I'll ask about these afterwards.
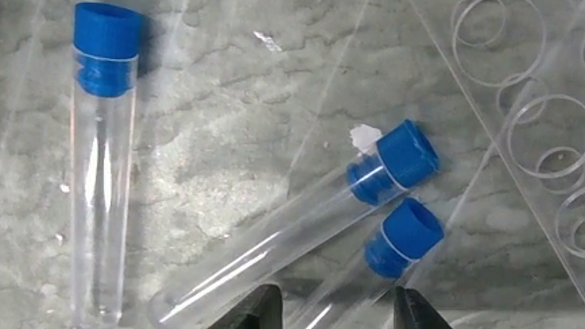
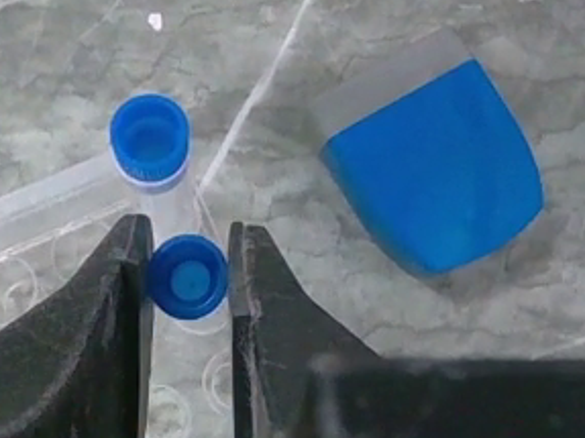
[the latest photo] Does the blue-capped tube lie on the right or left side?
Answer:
left
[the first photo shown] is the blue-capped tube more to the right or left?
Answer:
right
